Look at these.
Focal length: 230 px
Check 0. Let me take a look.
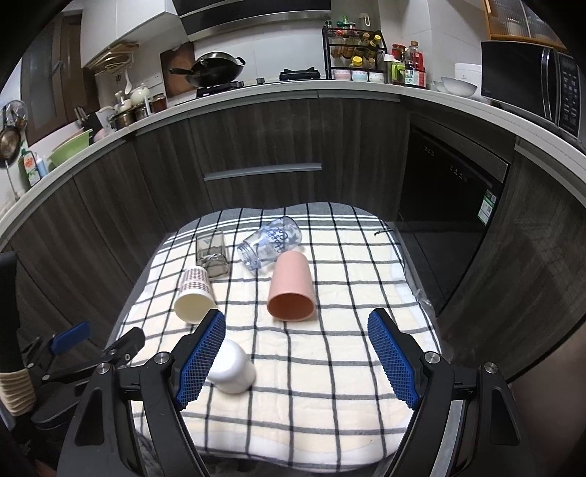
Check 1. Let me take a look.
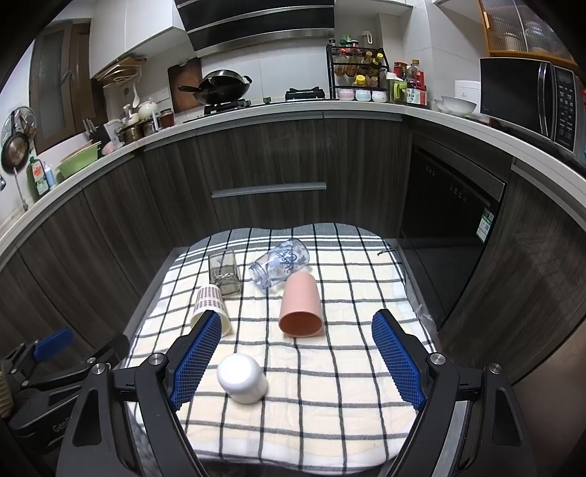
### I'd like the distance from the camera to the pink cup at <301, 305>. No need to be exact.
35 centimeters.

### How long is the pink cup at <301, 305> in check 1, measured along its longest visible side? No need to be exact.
12 centimeters.

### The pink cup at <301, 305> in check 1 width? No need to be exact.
7 centimeters.

